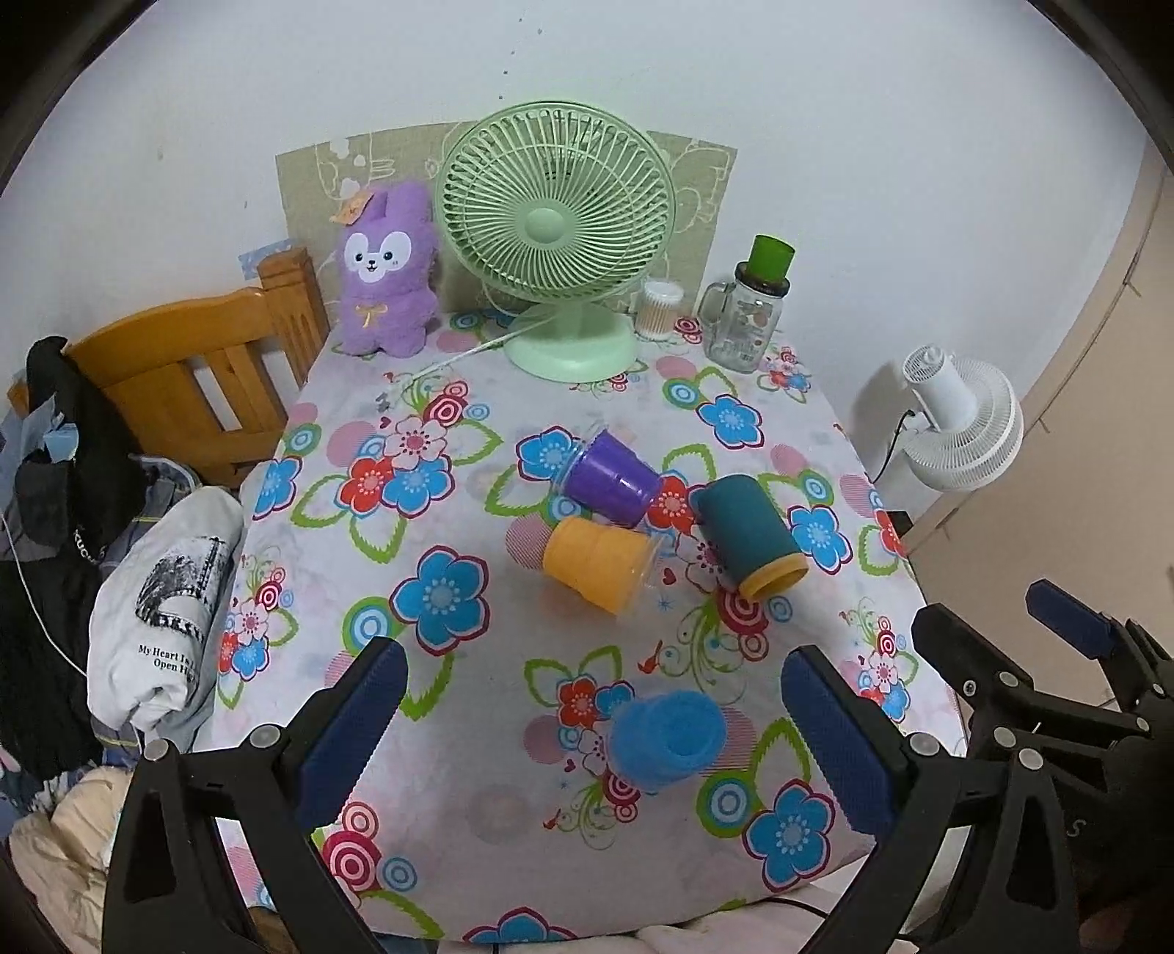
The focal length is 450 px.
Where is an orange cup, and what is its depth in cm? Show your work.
Location: (601, 561)
Edge pixels: (551, 535), (644, 582)
Apparent size = √((644 − 551)² + (582 − 535)²) = 104 px
Physical size ≈ 8.0 cm
Depth = focal length × physical size / apparent size = 450 × 8.0 / 104 = 34.6 cm
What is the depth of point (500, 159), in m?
0.27
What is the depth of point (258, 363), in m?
0.56
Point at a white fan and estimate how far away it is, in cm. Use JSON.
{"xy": [972, 442], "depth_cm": 58.9}
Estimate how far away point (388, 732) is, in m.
0.29
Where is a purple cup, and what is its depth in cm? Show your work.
Location: (601, 475)
Edge pixels: (572, 454), (651, 502)
Apparent size = √((651 − 572)² + (502 − 454)²) = 92 px
Physical size ≈ 7.7 cm
Depth = focal length × physical size / apparent size = 450 × 7.7 / 92 = 37.7 cm
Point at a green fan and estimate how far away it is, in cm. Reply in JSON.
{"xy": [556, 200], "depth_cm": 30.2}
